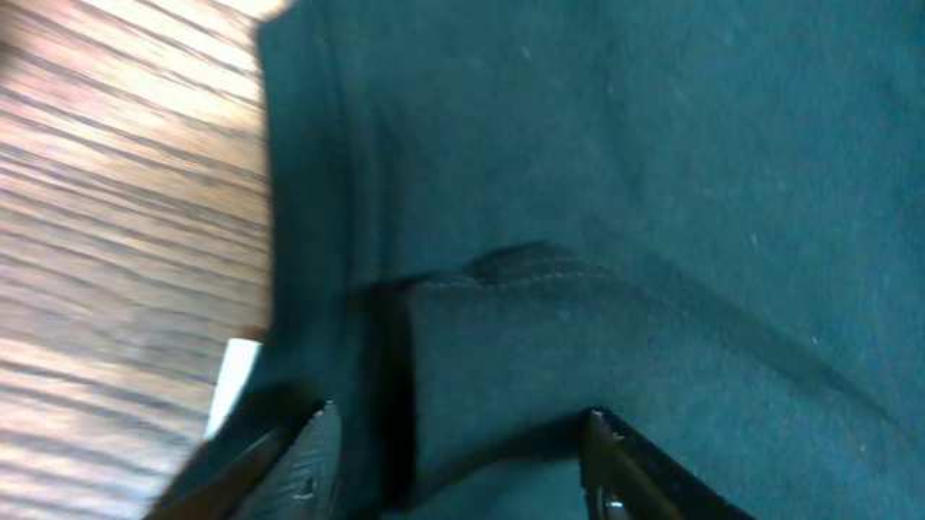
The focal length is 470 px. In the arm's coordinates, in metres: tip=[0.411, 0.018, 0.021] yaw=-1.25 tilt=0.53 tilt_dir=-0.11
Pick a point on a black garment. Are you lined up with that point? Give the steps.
Black garment: at (682, 136)
Spot straight below the gripper: (441, 402)
Gap right in the image ~ 0.070 m
Gap up in the image ~ 0.071 m
Image right, in the arm's axes = (cos(yaw), sin(yaw)) = (cos(-1.25), sin(-1.25)) = (0.315, -0.949)
Image up, in the arm's axes = (-sin(yaw), cos(yaw)) = (0.949, 0.315)
Move = gap right * image right + gap up * image up = 0.070 * (0.315, -0.949) + 0.071 * (0.949, 0.315) = (0.089, -0.044) m
Target = tip + move = (0.411, 0.018) + (0.089, -0.044) = (0.500, -0.026) m
Distance to move = sqrt(0.089**2 + (-0.044)**2) = 0.099 m
Lined up (within 0.02 m)? 0.099 >= 0.02, so no
